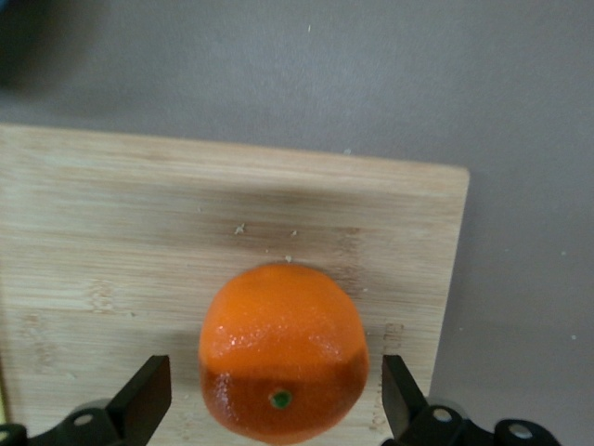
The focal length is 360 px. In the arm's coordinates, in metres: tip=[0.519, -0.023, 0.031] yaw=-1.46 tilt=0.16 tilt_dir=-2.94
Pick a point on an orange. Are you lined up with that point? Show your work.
Orange: pixel (283, 357)
Where the gripper would land: (277, 362)
Error right in the picture ≈ 0.004 m
Error up in the picture ≈ 0.022 m
Picture right, in the arm's axes = (cos(yaw), sin(yaw)) = (cos(-1.46), sin(-1.46)) = (0.111, -0.994)
Picture up, in the arm's axes = (-sin(yaw), cos(yaw)) = (0.994, 0.111)
Move = error right * picture right + error up * picture up = 0.004 * (0.111, -0.994) + 0.022 * (0.994, 0.111) = (0.022, -0.002) m
Target = tip + move = (0.519, -0.023) + (0.022, -0.002) = (0.541, -0.025) m
Distance to move = sqrt(0.022^2 + (-0.002)^2) = 0.022 m
Lined up (within 0.02 m)? 0.022 >= 0.02, so no
